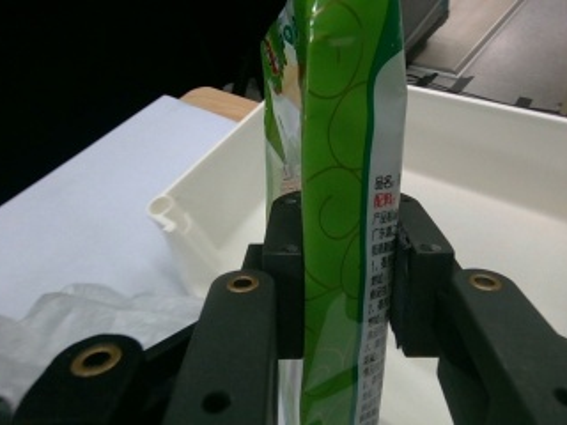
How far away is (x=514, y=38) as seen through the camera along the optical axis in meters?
1.668

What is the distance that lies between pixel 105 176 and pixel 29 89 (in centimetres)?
76.9

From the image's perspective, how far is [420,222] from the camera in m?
0.085

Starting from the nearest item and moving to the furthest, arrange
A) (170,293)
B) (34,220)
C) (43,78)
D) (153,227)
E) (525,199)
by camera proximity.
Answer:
1. (525,199)
2. (170,293)
3. (153,227)
4. (34,220)
5. (43,78)

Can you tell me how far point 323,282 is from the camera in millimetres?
77

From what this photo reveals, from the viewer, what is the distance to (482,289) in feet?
0.221

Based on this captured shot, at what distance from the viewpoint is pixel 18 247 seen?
1.356 ft

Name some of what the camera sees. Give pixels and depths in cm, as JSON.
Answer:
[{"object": "white bin", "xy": [532, 202], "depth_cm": 27.9}, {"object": "green snack packet", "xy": [344, 160], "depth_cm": 6.8}]

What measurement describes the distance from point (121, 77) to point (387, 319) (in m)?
1.295

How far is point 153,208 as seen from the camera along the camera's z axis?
10.67 inches

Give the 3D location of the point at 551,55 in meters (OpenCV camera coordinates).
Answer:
(1.133, -0.664, 1.515)

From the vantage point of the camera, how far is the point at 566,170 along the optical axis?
0.249 m

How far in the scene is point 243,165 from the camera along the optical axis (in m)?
0.324

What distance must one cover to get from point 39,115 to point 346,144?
3.977ft

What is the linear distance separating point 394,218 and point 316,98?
0.028m

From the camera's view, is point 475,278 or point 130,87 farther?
point 130,87

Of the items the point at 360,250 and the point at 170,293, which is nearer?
the point at 360,250

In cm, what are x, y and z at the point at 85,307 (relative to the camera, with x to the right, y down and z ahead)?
(-11.5, 5.6, 23.7)
